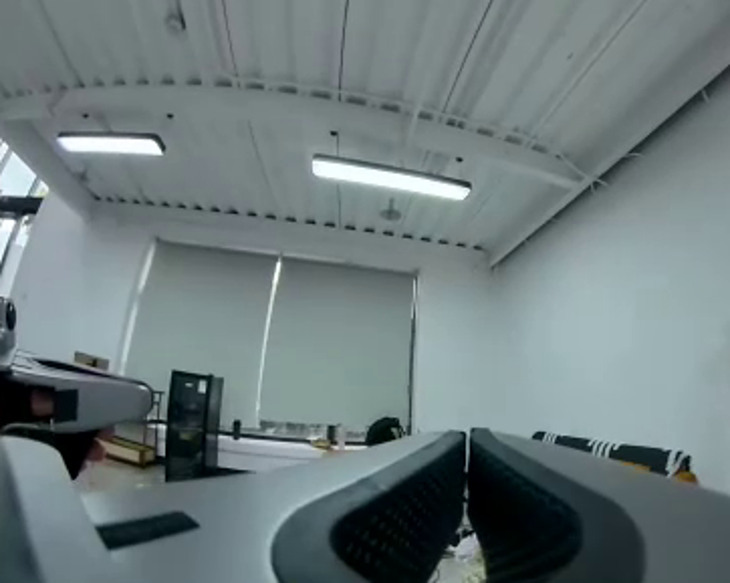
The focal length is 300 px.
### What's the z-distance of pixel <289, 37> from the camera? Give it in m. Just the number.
1.57

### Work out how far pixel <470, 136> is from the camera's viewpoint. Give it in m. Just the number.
1.96

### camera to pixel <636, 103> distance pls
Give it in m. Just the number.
1.29

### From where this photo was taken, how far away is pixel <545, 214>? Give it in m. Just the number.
2.43

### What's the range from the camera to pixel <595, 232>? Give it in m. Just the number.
1.90

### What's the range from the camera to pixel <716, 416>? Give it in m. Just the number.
0.79

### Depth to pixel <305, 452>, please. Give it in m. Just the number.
3.13

